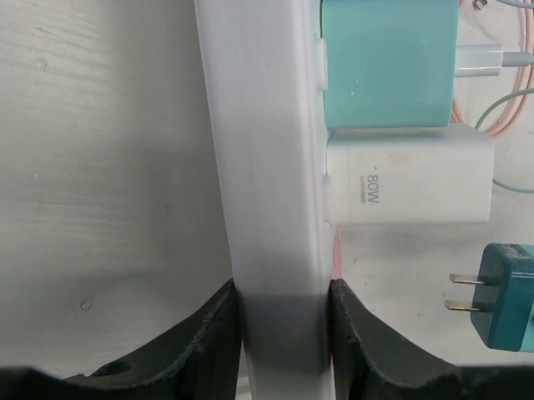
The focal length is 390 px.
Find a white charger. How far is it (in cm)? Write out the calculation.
Pixel: (409, 175)
Opposite edges: (329, 176), (492, 173)
Size in the image = sqrt((492 - 329)^2 + (176 - 173)^2) = 163 px
True size ≈ 5.5 cm
Distance from the camera = focal length * true size / size in the image = 390 * 5.5 / 163 = 13.2 cm
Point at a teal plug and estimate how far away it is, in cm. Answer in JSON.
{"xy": [520, 277], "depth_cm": 15.3}
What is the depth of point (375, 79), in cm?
12.4
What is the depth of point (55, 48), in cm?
12.5
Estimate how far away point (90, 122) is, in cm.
13.6
